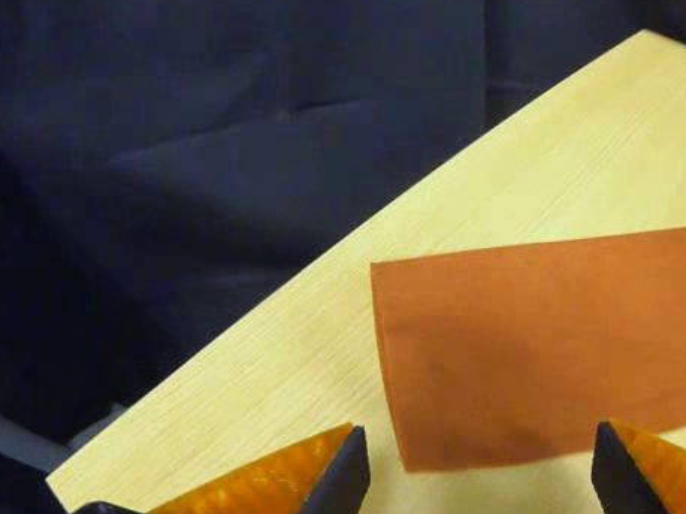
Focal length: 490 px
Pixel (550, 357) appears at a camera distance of 21.6 cm.
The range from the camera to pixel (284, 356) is 24.4 cm.
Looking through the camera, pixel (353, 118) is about 64.5 cm away.
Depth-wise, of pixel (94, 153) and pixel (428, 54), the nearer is pixel (428, 54).
